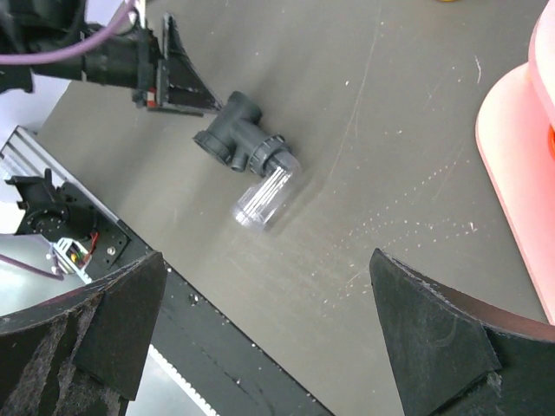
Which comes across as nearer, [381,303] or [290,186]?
[381,303]

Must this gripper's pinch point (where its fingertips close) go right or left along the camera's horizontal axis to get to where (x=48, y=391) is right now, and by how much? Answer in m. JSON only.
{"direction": "left", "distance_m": 0.045}

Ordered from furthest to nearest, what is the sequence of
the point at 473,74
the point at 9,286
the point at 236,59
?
the point at 9,286, the point at 236,59, the point at 473,74

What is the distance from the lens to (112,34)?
374 mm

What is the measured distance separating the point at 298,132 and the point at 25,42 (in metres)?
0.351

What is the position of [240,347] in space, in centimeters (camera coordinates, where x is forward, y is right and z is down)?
(50.7, -5.5, 20.4)

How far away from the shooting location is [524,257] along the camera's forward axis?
0.403 m

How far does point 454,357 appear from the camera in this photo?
8.1 cm

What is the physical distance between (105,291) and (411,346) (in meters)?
0.094

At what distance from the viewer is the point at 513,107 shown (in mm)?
423

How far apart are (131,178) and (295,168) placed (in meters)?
0.323

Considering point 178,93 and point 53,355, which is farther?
point 178,93

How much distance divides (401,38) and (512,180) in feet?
0.865

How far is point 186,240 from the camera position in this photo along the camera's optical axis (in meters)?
0.565

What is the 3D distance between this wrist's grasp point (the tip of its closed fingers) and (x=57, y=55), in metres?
0.346

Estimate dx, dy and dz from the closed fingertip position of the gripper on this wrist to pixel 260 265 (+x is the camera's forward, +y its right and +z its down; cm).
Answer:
(37.1, -2.2, 6.4)

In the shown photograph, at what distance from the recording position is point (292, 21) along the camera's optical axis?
0.571 metres

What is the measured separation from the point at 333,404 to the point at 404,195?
30.3cm

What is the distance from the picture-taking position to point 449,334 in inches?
3.28

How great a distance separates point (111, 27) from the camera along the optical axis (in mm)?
366

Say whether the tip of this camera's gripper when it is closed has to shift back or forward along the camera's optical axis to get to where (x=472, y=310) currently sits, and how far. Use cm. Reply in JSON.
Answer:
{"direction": "back", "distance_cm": 6.4}

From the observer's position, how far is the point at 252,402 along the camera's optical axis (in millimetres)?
486

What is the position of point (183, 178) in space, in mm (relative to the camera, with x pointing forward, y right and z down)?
(586, -162, -57)

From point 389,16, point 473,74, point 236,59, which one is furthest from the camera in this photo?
point 236,59

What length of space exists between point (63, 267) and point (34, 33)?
44.3 cm

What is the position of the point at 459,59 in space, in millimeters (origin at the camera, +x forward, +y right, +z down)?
(480, 260, -216)

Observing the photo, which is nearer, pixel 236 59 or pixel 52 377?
pixel 52 377
